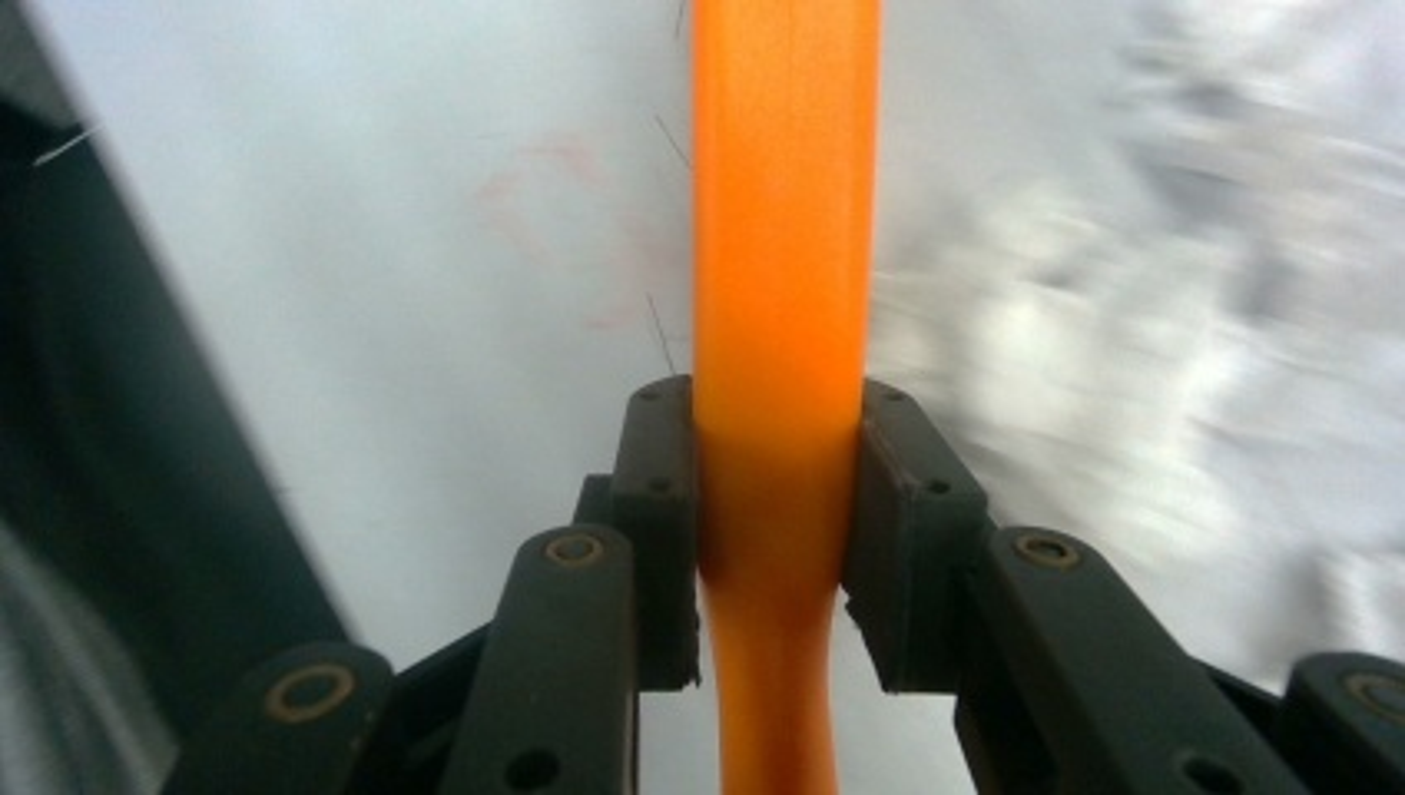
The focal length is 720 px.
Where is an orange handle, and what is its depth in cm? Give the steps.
Position in the image: (783, 213)
Endpoints: (694, 397), (859, 397)
Apparent span = 859 − 694 = 165 px
Physical span ≈ 2.1 cm
Distance from the camera = focal length × physical span ÷ apparent span = 720 × 2.1 ÷ 165 = 9.2 cm
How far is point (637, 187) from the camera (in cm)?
16.5
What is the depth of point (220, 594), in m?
0.185
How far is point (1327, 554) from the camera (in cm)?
14.5
